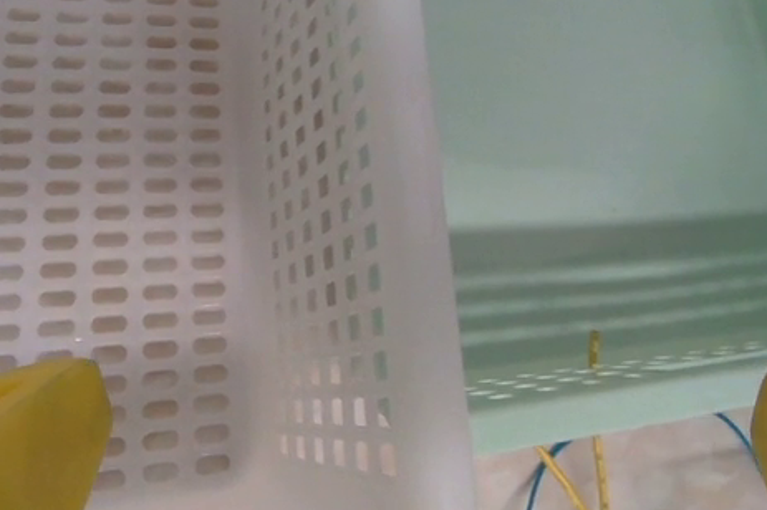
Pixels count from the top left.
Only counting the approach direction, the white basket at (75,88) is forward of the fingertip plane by 15.4 centimetres.
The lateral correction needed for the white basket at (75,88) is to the left.
